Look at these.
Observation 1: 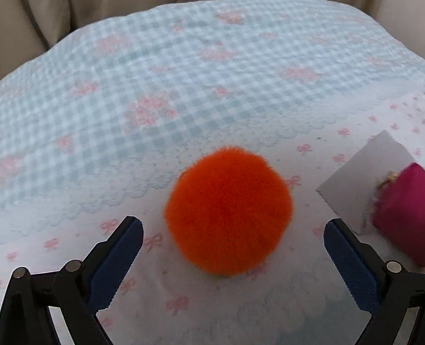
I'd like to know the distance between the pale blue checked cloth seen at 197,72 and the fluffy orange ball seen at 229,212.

Best guess: 20.9 cm.

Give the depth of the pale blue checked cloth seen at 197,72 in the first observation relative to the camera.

Looks like 26.5 cm.

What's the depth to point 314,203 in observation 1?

Roughly 17.8 cm from the viewpoint.

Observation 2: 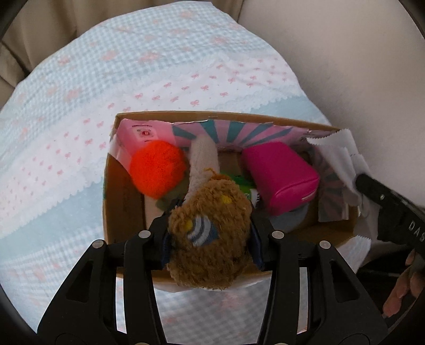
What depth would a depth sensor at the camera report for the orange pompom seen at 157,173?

Maybe 17.7 cm.

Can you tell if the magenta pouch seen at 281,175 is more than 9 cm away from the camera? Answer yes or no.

yes

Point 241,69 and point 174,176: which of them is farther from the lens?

Point 241,69 is further away.

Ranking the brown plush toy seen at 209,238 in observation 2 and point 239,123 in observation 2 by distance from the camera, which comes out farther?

That would be point 239,123 in observation 2.

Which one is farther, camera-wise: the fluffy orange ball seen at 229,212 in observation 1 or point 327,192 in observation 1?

It's point 327,192 in observation 1.

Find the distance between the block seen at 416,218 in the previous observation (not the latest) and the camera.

12.2 cm.

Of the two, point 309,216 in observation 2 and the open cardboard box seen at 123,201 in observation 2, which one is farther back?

Point 309,216 in observation 2 is further.

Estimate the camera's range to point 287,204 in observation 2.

Somewhere near 15.3 cm.

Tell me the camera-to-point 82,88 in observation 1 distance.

About 24.7 cm.

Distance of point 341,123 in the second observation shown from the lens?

Approximately 46.3 cm.

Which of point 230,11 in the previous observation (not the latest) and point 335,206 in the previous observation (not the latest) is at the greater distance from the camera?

That's point 230,11 in the previous observation (not the latest).

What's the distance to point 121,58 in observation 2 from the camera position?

Somewhere near 29.4 cm.

